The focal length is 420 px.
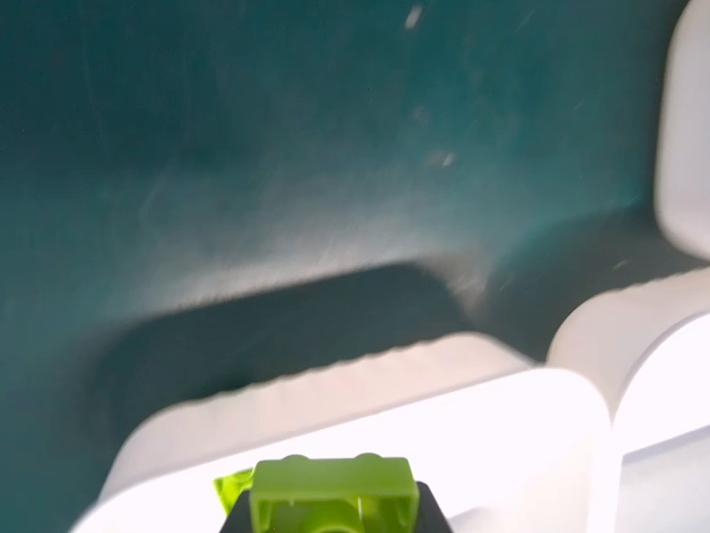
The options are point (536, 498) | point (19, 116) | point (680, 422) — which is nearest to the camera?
point (19, 116)

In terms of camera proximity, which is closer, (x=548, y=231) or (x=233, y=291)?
(x=233, y=291)

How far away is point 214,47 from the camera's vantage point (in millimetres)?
166

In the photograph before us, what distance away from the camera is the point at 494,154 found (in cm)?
21.9

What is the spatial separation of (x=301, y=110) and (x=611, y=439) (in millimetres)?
205

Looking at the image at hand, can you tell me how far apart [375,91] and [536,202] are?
0.108m

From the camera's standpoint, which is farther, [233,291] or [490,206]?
[490,206]

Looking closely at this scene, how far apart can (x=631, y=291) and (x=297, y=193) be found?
0.201 m

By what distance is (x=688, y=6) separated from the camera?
22.3 cm

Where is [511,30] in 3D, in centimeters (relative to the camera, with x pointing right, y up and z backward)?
(7.4, 10.4, -20.2)

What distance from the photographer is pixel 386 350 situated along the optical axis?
23.5 cm

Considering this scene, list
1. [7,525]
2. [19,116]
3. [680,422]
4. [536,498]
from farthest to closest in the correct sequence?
[680,422] > [536,498] > [7,525] > [19,116]

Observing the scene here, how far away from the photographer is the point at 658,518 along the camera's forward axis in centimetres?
28.7

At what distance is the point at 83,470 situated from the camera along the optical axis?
201 mm

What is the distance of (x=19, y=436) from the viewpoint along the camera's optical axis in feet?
0.613

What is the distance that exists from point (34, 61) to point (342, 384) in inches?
6.97

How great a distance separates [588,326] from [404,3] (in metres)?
0.189

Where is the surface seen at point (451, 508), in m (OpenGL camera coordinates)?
(0.062, -0.146, -0.282)

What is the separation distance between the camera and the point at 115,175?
0.169m

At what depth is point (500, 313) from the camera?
0.823 ft

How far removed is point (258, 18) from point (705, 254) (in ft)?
0.835

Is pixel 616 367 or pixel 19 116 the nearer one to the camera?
pixel 19 116

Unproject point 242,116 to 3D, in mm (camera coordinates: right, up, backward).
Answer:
(-49, 60, -177)
